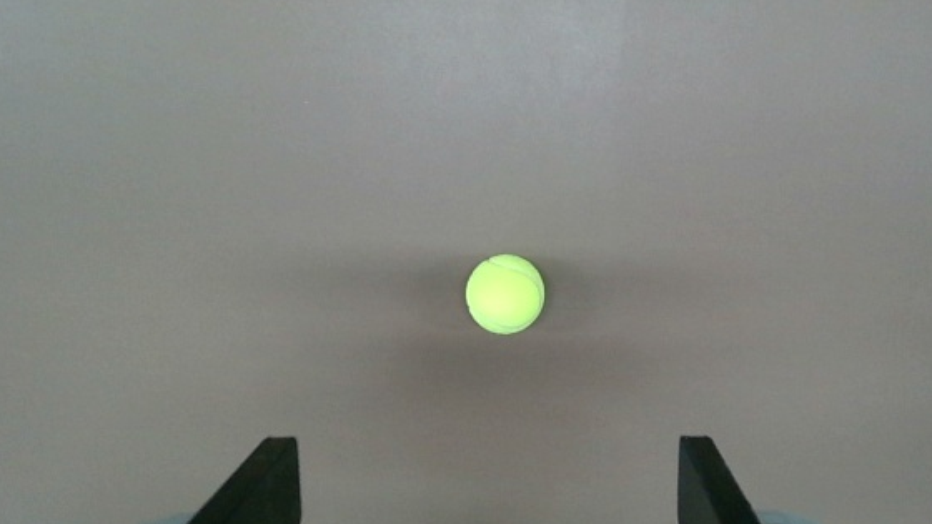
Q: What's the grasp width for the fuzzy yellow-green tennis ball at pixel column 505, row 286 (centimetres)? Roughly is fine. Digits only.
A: 6
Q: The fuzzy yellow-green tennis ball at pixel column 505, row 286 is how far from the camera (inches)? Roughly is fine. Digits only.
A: 20
